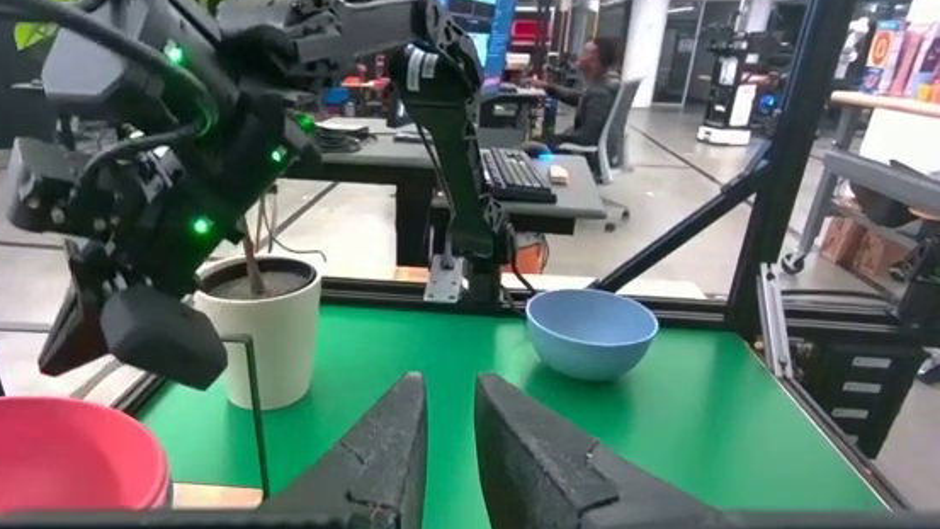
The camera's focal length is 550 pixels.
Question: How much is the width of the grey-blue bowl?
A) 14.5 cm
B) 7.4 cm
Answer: A

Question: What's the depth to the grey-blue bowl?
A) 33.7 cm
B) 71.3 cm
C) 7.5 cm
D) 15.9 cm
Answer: B

